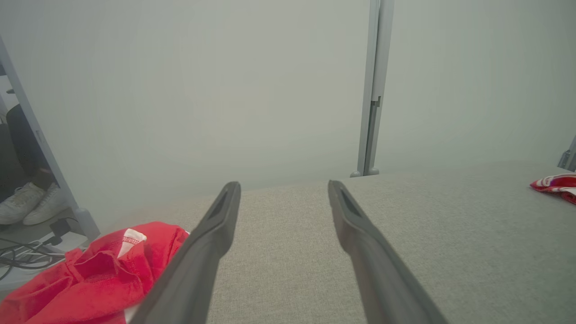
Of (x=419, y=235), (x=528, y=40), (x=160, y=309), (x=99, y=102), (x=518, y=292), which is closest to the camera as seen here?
(x=160, y=309)

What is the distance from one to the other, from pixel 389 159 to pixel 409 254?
610mm

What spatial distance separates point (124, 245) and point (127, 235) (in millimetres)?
13

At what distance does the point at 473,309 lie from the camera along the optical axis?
21.7 cm

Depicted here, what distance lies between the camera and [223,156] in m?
0.715

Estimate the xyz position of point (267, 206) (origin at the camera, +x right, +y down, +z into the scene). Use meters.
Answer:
(-0.040, 0.064, 0.416)

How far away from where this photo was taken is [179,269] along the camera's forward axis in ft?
0.201

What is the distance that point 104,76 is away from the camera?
1.858 feet

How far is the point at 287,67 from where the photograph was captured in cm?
63.9

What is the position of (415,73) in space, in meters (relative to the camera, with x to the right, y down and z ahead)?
(0.414, -0.323, 0.706)

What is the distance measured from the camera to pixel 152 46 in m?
0.560

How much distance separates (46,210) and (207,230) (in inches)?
61.24

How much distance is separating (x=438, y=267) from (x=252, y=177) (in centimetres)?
59.4

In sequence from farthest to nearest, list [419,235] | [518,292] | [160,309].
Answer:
[419,235], [518,292], [160,309]

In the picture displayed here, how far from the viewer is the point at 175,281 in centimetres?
5.8

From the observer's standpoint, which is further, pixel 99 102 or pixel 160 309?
pixel 99 102

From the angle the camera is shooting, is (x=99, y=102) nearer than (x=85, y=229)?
Yes

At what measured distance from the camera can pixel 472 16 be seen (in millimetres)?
652

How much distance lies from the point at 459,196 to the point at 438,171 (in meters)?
0.130

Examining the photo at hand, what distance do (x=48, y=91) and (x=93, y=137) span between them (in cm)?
15.4

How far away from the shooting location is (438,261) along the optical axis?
0.270 metres

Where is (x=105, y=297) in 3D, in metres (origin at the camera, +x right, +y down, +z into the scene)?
(-0.182, 0.125, 0.210)

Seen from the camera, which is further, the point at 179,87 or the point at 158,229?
the point at 179,87
